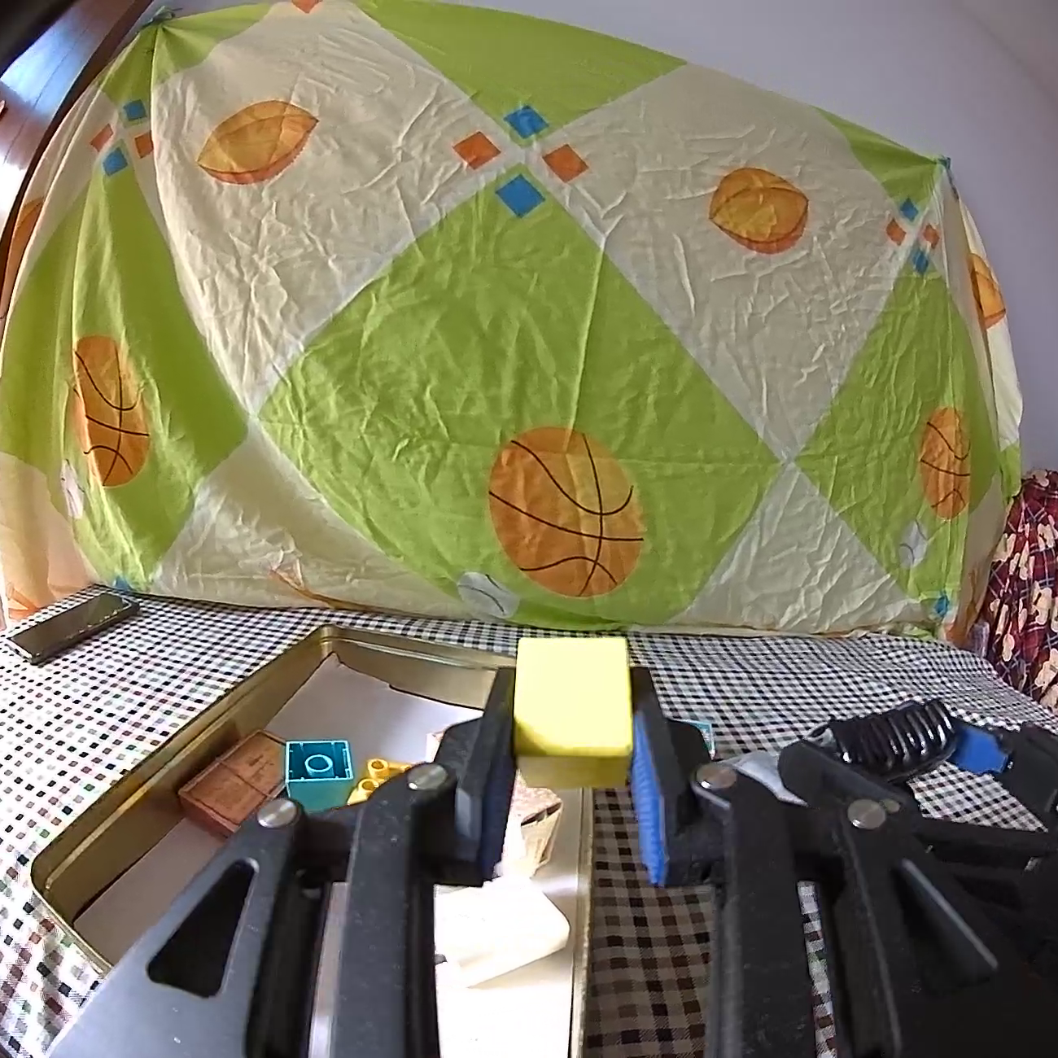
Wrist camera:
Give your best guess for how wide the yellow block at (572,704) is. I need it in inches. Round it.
1 inch
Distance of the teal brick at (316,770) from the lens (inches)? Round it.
7 inches
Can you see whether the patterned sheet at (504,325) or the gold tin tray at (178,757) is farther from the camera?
the patterned sheet
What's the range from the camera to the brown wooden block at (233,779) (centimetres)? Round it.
19 centimetres
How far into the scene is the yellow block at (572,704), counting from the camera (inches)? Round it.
4 inches
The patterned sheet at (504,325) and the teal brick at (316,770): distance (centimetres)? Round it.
38 centimetres
